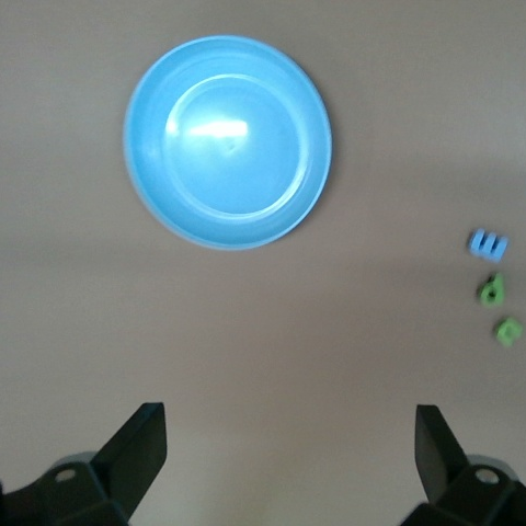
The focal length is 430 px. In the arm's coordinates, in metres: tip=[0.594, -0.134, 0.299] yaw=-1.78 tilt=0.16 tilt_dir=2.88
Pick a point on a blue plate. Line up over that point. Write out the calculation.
Blue plate: at (227, 139)
Going straight down, the gripper lands at: (309, 255)
Offset right in the image ≈ -0.080 m
Offset up in the image ≈ 0.122 m
Image right, in the arm's axes = (cos(yaw), sin(yaw)) = (cos(-1.78), sin(-1.78)) = (-0.208, -0.978)
Image up, in the arm's axes = (-sin(yaw), cos(yaw)) = (0.978, -0.208)
Move = offset right · image right + offset up · image up = -0.080 · (-0.208, -0.978) + 0.122 · (0.978, -0.208) = (0.136, 0.053) m
New position = tip + move = (0.594, -0.134) + (0.136, 0.053) = (0.730, -0.081) m
Distance to move = √(0.136² + 0.053²) = 0.146 m
Lined up to begin with (within 0.02 m)? 0.146 ≥ 0.02, so no
